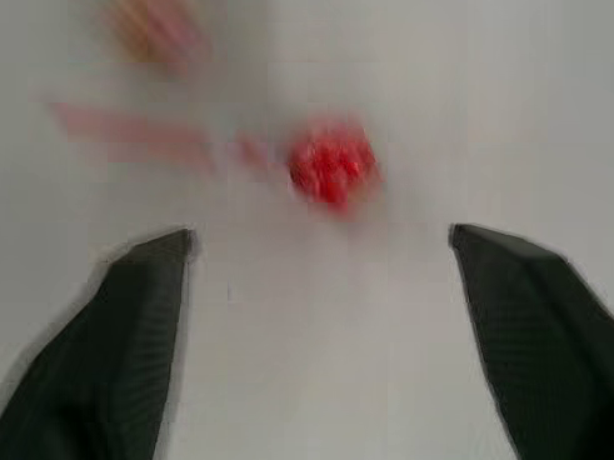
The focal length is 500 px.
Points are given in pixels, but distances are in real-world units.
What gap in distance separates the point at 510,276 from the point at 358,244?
0.051 m

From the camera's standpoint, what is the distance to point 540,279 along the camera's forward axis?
0.238 ft

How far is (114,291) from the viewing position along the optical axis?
70mm

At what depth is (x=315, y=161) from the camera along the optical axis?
136 millimetres

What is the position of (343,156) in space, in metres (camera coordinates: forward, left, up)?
(0.137, -0.010, 0.020)

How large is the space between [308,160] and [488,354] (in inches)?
2.79

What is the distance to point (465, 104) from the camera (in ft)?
0.468

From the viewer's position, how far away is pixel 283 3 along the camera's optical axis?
0.493 ft

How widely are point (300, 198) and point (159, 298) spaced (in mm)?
64

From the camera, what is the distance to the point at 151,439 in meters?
0.074

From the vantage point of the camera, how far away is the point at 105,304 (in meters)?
0.069

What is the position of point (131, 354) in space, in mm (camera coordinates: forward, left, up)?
(65, 23, -16)

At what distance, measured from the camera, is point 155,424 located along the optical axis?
0.075 m

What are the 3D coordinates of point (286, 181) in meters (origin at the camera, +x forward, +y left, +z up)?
(0.134, 0.005, 0.013)

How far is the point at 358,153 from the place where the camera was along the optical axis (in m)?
0.137
